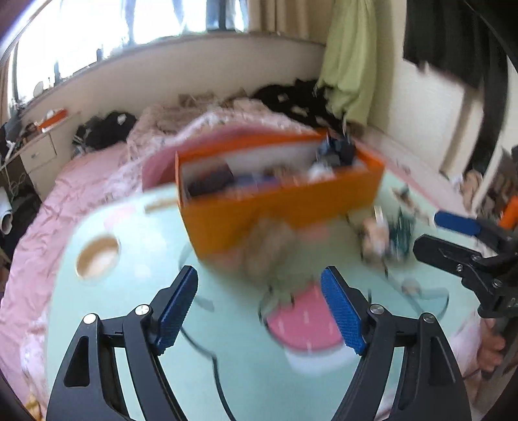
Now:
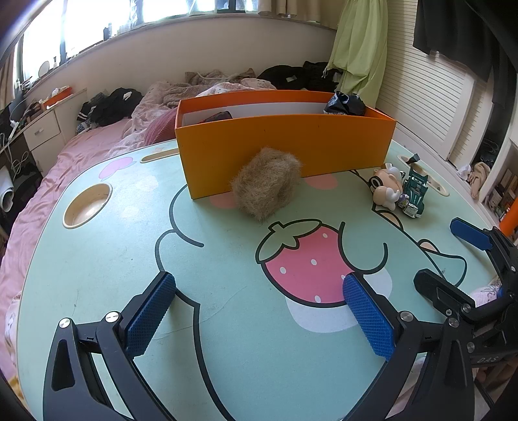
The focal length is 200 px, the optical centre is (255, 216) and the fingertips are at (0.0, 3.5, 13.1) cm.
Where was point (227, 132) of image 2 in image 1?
[230, 209]
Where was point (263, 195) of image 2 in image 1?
[263, 269]
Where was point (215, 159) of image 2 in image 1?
[218, 230]
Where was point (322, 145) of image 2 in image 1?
[315, 205]
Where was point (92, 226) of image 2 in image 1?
[108, 283]
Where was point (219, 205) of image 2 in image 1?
[224, 266]
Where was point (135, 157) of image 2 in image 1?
[137, 206]
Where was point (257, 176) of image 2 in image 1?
[258, 251]
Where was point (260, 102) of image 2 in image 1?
[255, 148]
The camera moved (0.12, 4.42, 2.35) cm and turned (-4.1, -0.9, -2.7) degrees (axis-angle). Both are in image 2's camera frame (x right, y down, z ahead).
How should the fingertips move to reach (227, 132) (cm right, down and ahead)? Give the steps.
Same point in image 1: (230, 209)
Lens distortion: too large to triangulate
Estimated depth: about 14.4 cm
Right of the camera: about -2.2 cm
Down from the camera: about -6.6 cm
Offset = (right, down, depth) - fingertips = (-2.2, -6.6, 14.4) - (0.0, 3.5, 13.1) = (-2.2, -10.1, 1.3) cm
Between the fingers? no
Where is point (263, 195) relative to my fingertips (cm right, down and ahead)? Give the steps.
Same point in image 1: (263, 269)
Lens distortion: small
With the camera's turn undone = (263, 269) rotated by (4.1, 0.9, 2.7) degrees = (264, 254)
Parallax in y = 254 - 195 = 59 px
Pixels from centre = 254 - 216 = 38 px
Depth = (focal length * move down - pixels from centre * move ahead) / parallax = (200 * 4.42 - 38 * 2.35) / 59 = (884 - 89.3) / 59 = 794.7 / 59 = 13.5 cm
Right of the camera = (x - centre x) * depth / focal length = (263 - 255) * 13.5 / 200 = 0.5 cm
Down from the camera = (y - centre y) * depth / focal length = (195 - 216) * 13.5 / 200 = -1.4 cm
Offset = (right, down, depth) - fingertips = (0.5, -1.4, 13.5) - (0.0, 3.5, 13.1) = (0.5, -4.9, 0.4) cm
Between the fingers? no
